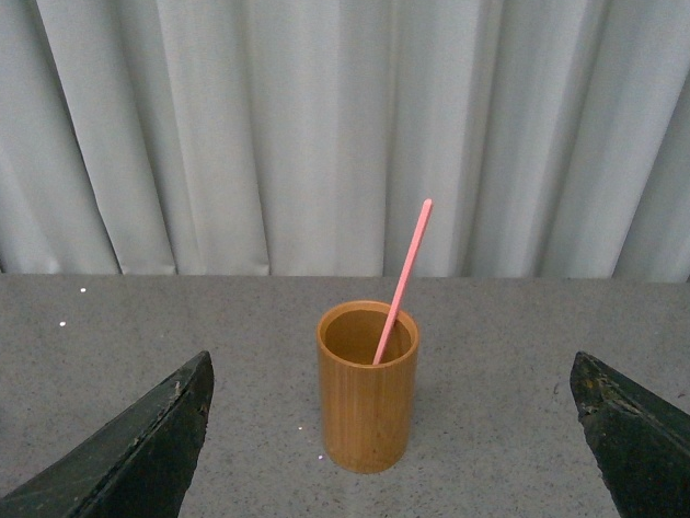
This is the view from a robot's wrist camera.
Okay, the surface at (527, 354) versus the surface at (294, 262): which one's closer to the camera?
surface at (527, 354)

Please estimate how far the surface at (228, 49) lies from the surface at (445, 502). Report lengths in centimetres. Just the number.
51.3

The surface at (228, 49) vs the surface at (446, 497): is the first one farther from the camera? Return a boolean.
True

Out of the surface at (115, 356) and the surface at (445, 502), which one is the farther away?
surface at (115, 356)

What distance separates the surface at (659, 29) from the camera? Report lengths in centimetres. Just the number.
50.2

